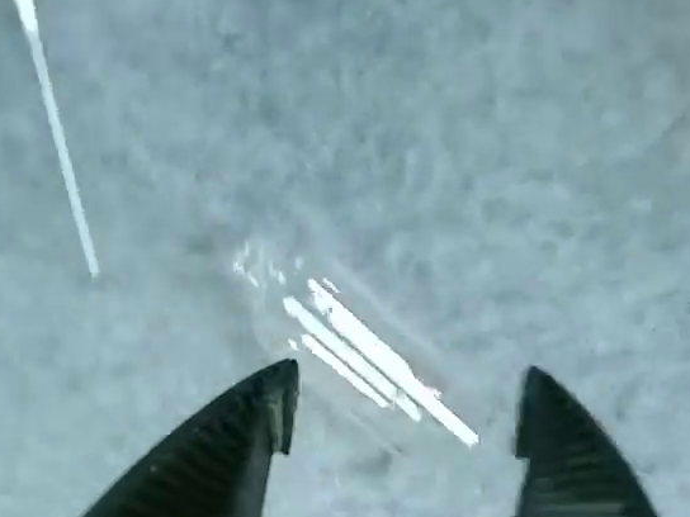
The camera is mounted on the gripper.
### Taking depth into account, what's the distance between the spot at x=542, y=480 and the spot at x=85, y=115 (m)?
about 0.177 meters

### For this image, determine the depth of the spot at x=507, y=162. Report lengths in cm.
about 20.9 centimeters

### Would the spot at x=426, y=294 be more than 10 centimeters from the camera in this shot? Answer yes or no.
yes

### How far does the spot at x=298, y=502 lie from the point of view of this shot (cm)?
about 26.5 centimeters

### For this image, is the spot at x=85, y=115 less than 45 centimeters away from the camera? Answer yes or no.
yes

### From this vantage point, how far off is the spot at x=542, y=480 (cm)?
about 8.9 centimeters

